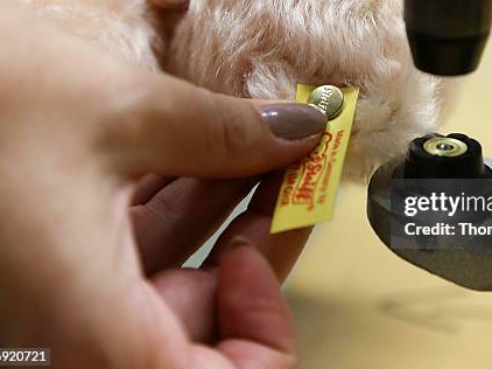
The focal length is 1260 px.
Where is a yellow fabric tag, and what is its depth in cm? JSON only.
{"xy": [316, 172], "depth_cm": 30.0}
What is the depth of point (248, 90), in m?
0.317
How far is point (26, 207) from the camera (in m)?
0.258
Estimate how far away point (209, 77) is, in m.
0.326
